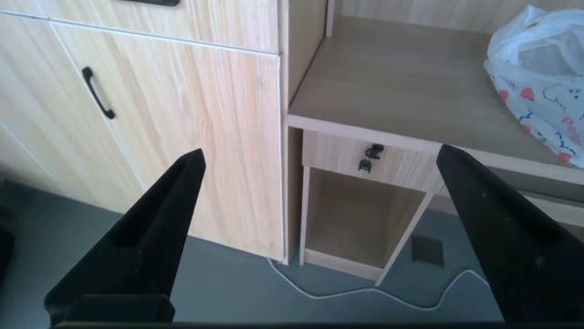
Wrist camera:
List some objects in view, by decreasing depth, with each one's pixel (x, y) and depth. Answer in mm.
wooden cabinet: [354, 226], 1052 mm
wooden cabinet: [46, 103], 745 mm
white plastic bag: [535, 62], 630 mm
wooden cabinet: [169, 100], 608 mm
wooden cabinet: [244, 24], 451 mm

